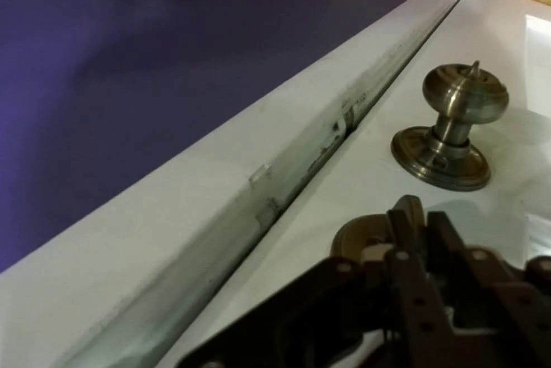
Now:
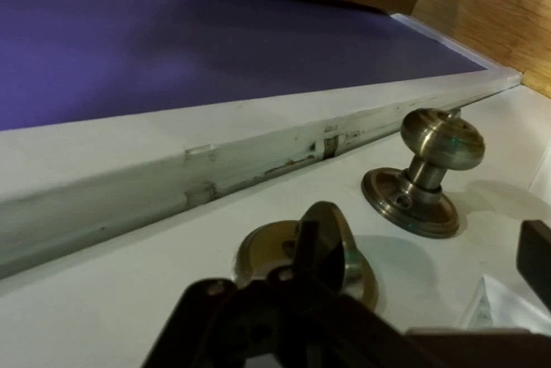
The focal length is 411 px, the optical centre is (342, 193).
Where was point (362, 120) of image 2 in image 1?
[366, 82]
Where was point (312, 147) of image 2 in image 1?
[335, 127]
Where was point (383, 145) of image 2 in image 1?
[391, 100]
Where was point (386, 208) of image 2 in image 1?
[420, 170]
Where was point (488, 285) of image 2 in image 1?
[532, 222]
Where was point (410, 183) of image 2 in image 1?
[440, 142]
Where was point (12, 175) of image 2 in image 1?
[129, 264]
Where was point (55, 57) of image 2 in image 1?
[52, 99]
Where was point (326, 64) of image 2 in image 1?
[298, 19]
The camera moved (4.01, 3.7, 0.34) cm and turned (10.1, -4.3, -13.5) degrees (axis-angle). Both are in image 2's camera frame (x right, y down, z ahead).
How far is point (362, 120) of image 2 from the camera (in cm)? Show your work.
Match in image 1: (366, 82)
Lens distortion: small
Without the rotation = (366, 82) rotated by (-10.1, 4.3, 13.5) degrees = (412, 168)
Shift in x = 412 - 362 = 50 px
Pixels from centre = 412 - 342 = 70 px
Depth = (focal length × move right - pixels from centre × move ahead) / shift = (411 × 4.01 - 70 × 0.34) / 50 = (1648.11 - 23.8) / 50 = 1624.31 / 50 = 32.5 cm
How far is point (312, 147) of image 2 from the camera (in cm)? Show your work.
Match in image 1: (335, 127)
Lens distortion: small
Without the rotation = (335, 127) rotated by (-10.1, 4.3, 13.5) degrees = (373, 203)
Shift in x = 373 - 312 = 61 px
Pixels from centre = 373 - 342 = 31 px
Depth = (focal length × move right - pixels from centre × move ahead) / shift = (411 × 4.01 - 31 × 0.34) / 61 = (1648.11 - 10.54) / 61 = 1637.57 / 61 = 26.8 cm
